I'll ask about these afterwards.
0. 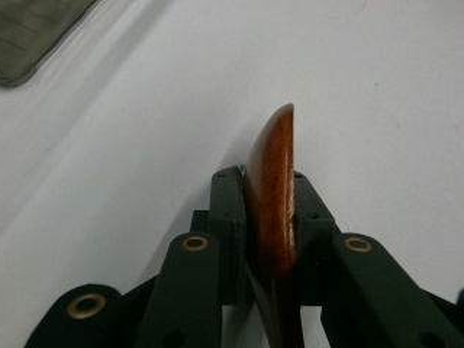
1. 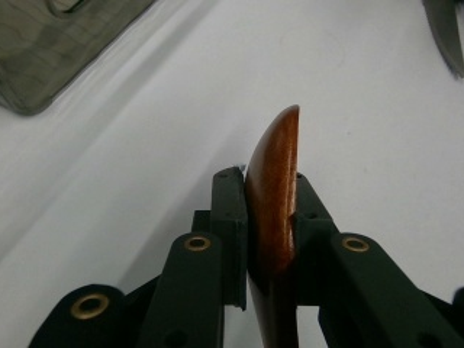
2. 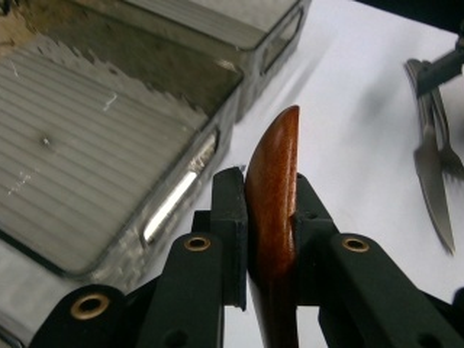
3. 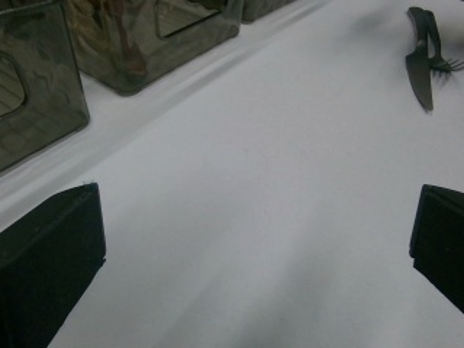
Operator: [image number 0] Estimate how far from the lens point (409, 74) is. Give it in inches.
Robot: 6
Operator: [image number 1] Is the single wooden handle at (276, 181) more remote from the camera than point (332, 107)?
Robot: No.
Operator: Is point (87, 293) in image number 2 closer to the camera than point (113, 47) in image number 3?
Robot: Yes.
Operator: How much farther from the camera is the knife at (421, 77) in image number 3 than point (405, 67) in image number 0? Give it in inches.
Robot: 6
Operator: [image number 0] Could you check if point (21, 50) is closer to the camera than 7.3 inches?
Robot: Yes.
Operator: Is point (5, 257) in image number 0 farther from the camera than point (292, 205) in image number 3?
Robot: No.
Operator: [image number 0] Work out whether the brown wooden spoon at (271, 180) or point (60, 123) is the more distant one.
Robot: point (60, 123)
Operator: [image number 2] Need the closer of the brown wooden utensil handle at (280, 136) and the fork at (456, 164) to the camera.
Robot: brown wooden utensil handle
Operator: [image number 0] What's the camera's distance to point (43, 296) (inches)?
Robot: 4
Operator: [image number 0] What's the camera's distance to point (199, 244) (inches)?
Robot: 3
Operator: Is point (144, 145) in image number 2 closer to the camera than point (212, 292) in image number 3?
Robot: No.
